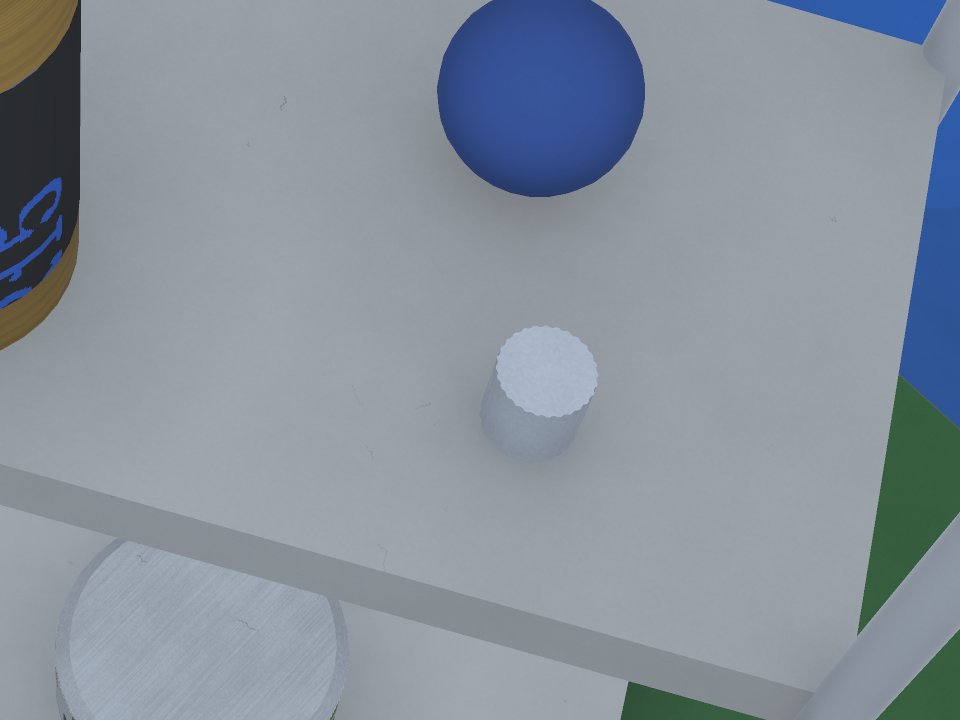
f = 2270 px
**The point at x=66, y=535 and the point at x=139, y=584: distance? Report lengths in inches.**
2 inches

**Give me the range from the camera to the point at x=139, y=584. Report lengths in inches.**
26 inches

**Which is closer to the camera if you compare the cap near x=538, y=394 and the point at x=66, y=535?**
The cap near x=538, y=394

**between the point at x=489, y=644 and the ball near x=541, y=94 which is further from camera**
The point at x=489, y=644

